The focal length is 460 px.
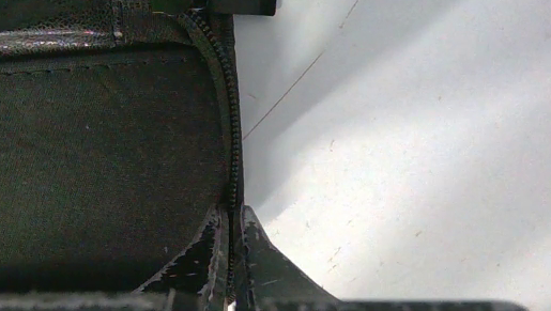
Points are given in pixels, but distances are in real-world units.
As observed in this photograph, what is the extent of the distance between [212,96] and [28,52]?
57 millimetres

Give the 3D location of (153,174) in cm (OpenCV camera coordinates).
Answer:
(-4.2, 0.7, 15.5)

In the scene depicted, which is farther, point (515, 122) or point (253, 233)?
point (515, 122)

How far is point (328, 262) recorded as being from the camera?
198 mm

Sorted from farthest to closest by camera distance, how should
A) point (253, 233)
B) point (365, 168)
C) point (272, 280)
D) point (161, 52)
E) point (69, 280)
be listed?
point (365, 168) > point (69, 280) > point (161, 52) > point (253, 233) > point (272, 280)

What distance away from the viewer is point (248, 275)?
0.087 metres

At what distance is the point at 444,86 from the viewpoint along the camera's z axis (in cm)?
17.4

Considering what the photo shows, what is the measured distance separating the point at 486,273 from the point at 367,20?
13.9 centimetres

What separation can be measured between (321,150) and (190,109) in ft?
0.171

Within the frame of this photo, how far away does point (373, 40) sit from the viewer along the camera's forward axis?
0.522ft

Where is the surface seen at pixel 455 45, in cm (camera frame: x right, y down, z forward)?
(6.2, -3.9, 16.8)

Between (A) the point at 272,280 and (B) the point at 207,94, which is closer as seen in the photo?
(A) the point at 272,280

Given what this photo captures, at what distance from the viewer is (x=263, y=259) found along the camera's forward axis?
0.096 metres

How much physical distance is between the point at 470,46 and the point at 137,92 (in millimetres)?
116

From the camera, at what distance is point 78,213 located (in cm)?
15.3

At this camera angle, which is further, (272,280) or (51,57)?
(51,57)

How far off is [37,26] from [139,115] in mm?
39

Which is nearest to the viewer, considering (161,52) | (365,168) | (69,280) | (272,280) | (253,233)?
(272,280)

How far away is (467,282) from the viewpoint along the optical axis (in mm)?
224

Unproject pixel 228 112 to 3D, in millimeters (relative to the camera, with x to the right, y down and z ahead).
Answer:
(-15, -14, 148)

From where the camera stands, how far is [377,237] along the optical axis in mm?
199

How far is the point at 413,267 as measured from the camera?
0.693 feet

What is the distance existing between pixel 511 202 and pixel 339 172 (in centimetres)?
8.4
